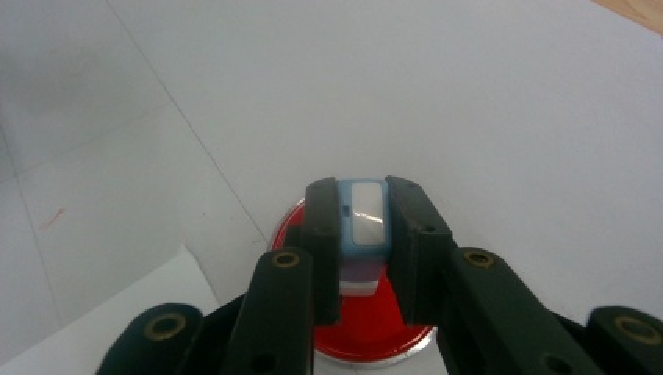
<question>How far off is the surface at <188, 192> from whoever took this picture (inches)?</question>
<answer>7.0 inches</answer>
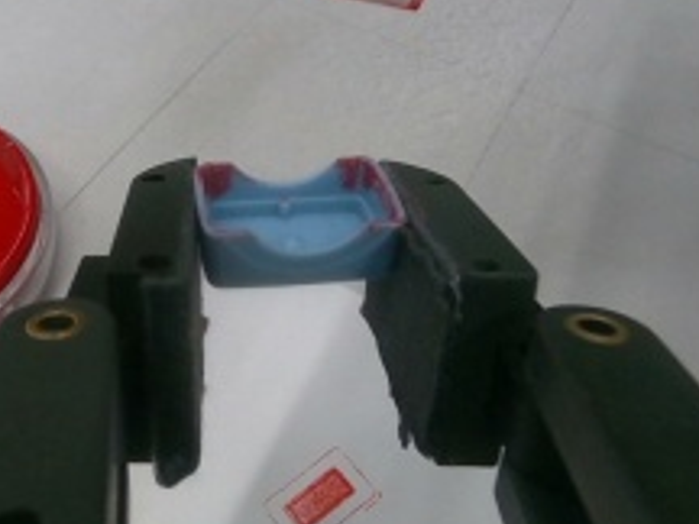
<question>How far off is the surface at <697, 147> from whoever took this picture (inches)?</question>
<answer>9.3 inches</answer>
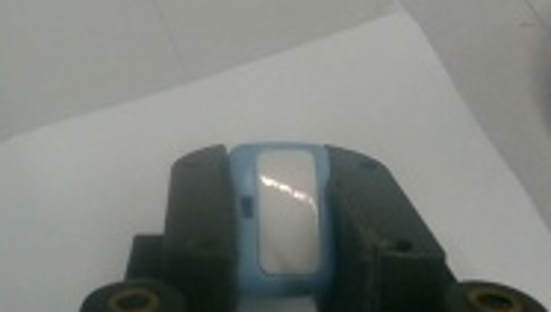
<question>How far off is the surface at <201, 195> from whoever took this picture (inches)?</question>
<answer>3.5 inches</answer>
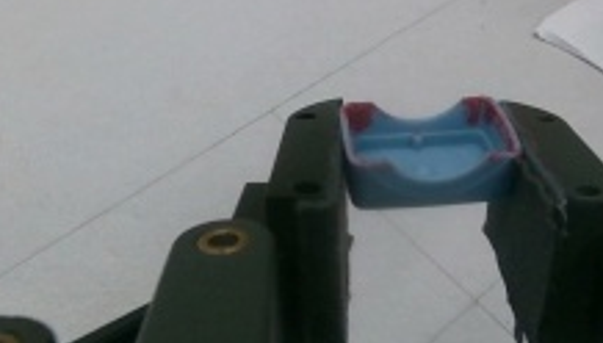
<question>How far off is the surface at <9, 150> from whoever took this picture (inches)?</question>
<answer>8.0 inches</answer>
